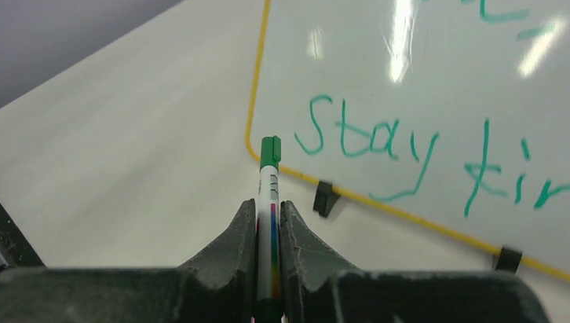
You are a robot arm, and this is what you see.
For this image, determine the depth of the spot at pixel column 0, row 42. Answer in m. Looks like 0.549 m.
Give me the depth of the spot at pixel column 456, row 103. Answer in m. Around 0.264 m.
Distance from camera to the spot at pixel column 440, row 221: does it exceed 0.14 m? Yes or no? Yes.
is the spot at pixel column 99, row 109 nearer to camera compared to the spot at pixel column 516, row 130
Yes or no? No.
